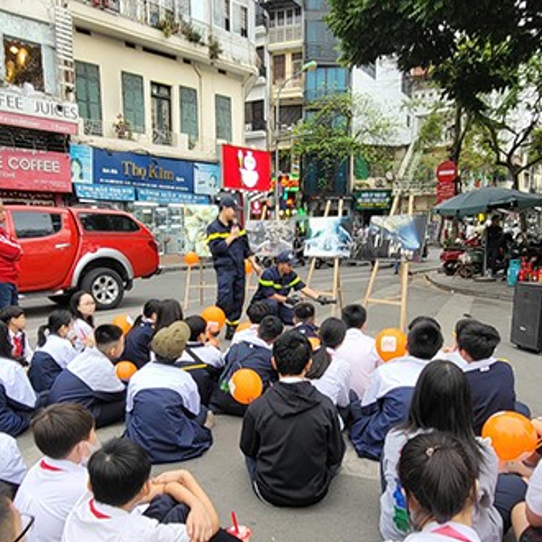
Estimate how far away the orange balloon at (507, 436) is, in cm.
277.1
